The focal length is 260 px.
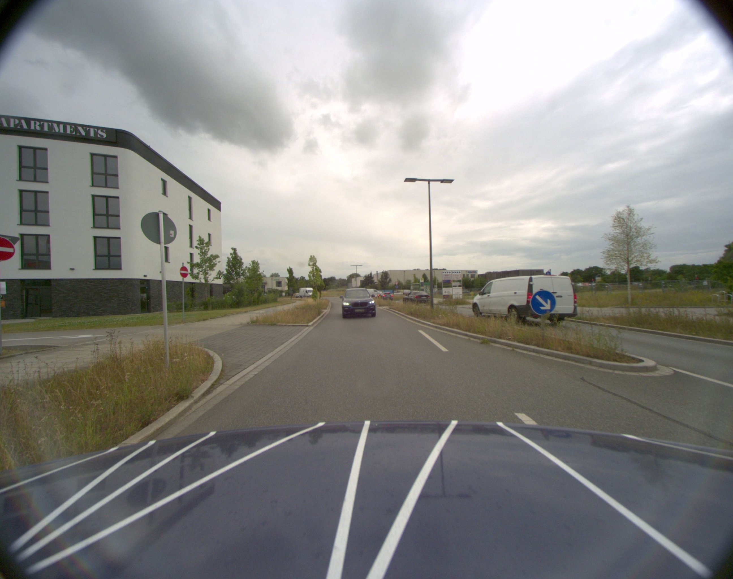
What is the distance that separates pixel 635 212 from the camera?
1714 cm

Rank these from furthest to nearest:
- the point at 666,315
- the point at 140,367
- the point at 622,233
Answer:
the point at 622,233, the point at 666,315, the point at 140,367

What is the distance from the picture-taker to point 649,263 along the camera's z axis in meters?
16.8

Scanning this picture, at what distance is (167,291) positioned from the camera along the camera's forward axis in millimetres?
24514

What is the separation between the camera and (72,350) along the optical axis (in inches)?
280

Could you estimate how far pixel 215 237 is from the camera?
3451 cm

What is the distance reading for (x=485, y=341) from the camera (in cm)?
687

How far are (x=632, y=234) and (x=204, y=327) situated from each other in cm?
2685

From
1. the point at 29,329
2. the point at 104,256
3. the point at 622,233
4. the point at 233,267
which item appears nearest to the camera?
the point at 29,329

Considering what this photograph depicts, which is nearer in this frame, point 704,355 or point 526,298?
point 704,355

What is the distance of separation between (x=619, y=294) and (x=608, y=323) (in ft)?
67.4

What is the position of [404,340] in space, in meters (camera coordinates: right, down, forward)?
(1.13, 1.49, 8.01)

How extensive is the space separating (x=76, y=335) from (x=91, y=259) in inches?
533

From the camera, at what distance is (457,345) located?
706 cm

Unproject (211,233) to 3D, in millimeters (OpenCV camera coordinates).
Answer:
(-20730, -7749, 34206)

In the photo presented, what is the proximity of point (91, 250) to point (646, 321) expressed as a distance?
3320cm

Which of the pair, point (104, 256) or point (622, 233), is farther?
point (104, 256)

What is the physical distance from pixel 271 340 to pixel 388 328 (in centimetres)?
444

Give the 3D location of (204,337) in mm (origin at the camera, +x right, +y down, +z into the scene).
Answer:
(-5874, 1623, 9224)

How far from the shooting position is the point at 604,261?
18.3m

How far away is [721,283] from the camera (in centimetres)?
1913

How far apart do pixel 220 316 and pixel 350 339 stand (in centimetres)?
1124

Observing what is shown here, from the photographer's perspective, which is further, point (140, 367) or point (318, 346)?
point (318, 346)
